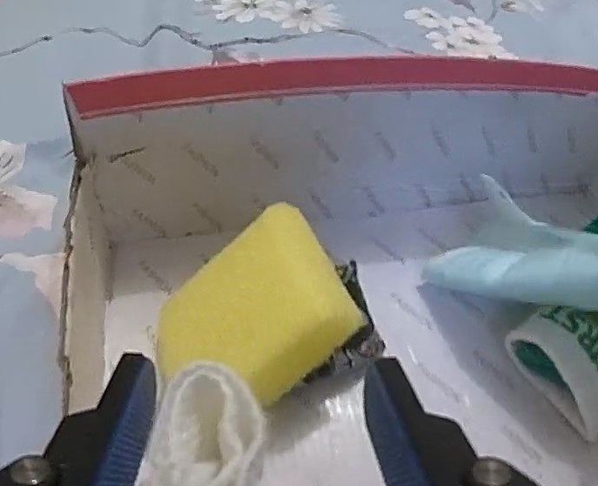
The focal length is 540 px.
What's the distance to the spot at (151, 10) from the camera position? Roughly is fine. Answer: It's 39 cm away.
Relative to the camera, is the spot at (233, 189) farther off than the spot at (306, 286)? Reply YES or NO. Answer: YES
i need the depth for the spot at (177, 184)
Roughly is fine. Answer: Roughly 22 cm.
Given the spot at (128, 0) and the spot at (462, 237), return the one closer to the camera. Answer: The nearer one is the spot at (462, 237).
